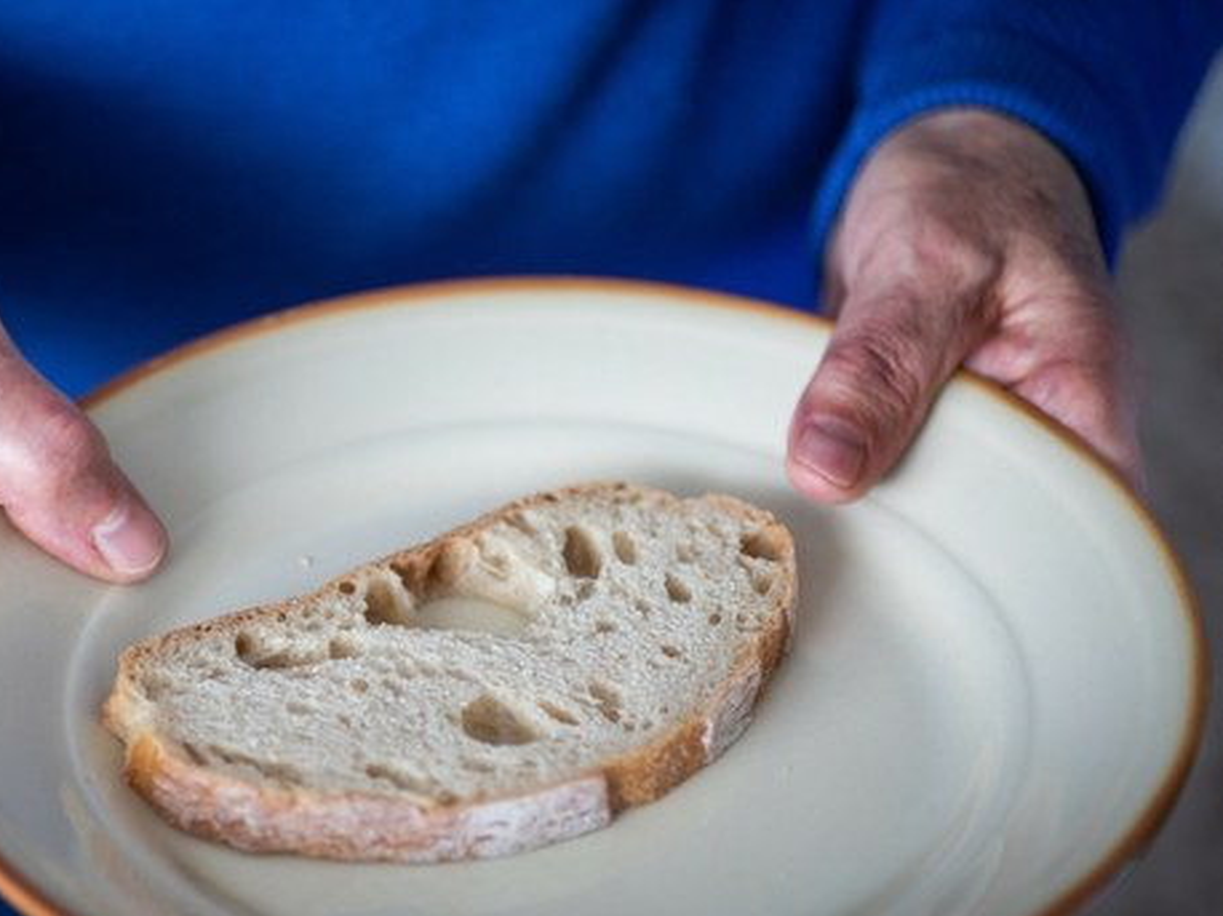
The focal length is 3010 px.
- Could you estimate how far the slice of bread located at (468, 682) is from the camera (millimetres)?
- 591 millimetres.
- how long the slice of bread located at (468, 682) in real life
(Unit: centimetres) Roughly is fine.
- 14 centimetres.
